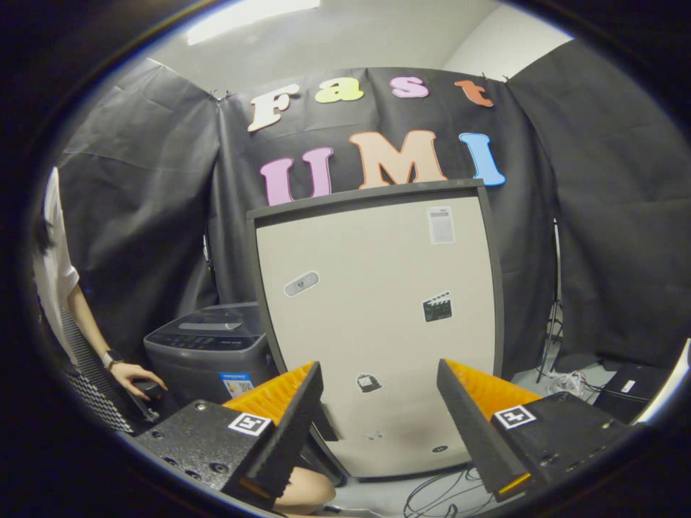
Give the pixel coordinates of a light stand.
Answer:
[549, 339]

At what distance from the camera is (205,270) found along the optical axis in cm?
80.7

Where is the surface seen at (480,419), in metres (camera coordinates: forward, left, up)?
(0.060, -0.050, -0.073)

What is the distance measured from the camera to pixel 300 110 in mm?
774

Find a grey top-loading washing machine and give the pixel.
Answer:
(211, 353)

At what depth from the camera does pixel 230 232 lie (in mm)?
799

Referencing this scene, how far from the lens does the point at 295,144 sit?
777 mm

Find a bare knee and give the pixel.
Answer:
(308, 493)

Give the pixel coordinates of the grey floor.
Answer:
(376, 496)

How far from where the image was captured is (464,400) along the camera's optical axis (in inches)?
3.14

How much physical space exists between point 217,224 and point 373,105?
31.27 inches

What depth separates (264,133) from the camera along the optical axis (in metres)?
0.794

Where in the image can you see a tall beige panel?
(380, 316)

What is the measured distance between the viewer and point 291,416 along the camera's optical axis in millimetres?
79

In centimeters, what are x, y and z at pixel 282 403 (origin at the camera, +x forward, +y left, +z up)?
(9.0, 3.3, -7.8)

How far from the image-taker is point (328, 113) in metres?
0.756

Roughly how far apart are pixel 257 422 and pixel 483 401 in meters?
0.099
